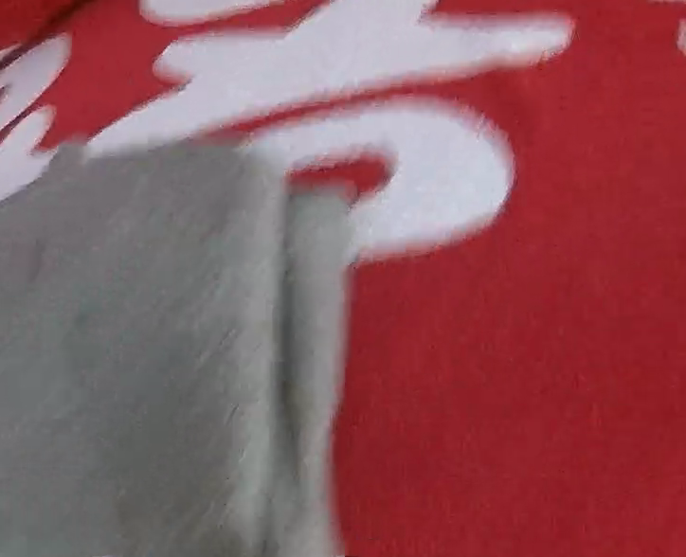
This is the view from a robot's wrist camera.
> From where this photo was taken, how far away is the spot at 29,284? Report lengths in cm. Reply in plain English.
The distance between the lens and the spot at 29,284 is 19 cm.
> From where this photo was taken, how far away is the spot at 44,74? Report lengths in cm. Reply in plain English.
The distance between the lens and the spot at 44,74 is 29 cm.
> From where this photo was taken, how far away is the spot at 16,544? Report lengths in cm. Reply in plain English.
The distance between the lens and the spot at 16,544 is 16 cm.
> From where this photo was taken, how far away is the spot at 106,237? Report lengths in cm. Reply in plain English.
The distance between the lens and the spot at 106,237 is 18 cm.
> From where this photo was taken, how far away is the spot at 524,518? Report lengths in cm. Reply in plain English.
The distance between the lens and the spot at 524,518 is 16 cm.
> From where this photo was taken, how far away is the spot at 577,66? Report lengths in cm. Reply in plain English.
The distance between the lens and the spot at 577,66 is 19 cm.
